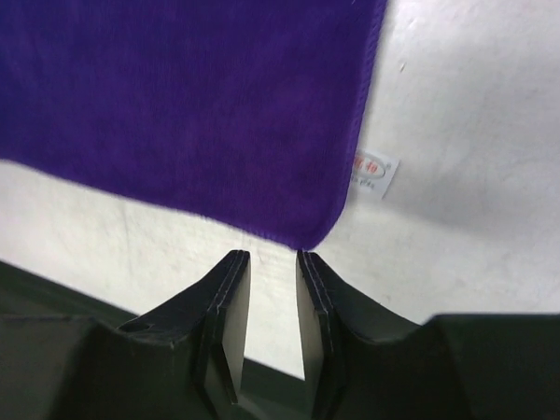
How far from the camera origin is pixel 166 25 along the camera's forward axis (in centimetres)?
19.0

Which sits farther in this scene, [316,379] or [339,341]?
[316,379]

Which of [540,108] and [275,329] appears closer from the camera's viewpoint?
[540,108]

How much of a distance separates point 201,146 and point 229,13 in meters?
0.072

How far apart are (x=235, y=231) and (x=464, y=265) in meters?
0.135

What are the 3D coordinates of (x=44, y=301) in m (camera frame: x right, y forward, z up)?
(-0.219, 0.335, -0.085)

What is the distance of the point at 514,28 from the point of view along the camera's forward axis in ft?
0.501

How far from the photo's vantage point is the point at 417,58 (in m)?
0.168

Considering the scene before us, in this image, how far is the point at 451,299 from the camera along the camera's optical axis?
0.210m

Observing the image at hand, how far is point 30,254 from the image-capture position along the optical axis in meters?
0.314

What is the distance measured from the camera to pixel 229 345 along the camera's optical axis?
0.091 meters

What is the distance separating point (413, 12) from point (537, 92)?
0.064 metres

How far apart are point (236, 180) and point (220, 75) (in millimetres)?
59

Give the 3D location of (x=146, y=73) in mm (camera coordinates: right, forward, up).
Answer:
(-76, 206, 78)

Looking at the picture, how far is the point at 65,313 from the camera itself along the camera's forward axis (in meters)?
0.331

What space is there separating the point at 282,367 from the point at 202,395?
0.230 metres

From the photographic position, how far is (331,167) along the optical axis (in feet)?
0.646

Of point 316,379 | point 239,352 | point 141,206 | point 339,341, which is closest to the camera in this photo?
point 339,341

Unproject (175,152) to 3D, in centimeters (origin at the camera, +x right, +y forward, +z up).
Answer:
(-6.3, 22.2, 3.5)

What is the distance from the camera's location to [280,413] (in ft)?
0.960

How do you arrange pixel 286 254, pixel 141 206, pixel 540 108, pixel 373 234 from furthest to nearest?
1. pixel 141 206
2. pixel 286 254
3. pixel 373 234
4. pixel 540 108

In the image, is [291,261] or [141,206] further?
[141,206]

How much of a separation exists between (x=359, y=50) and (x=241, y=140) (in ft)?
0.252
